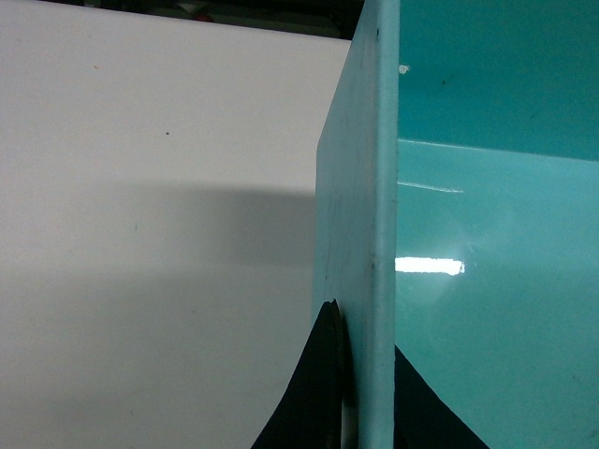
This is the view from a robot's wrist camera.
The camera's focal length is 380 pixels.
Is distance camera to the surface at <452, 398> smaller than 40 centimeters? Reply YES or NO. YES
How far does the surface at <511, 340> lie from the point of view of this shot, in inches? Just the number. 6.6
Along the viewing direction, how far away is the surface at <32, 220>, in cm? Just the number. 24.6
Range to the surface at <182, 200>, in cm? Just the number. 26.4
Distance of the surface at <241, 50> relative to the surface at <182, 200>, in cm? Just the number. 13.9
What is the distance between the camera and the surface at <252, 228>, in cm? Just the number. 26.4
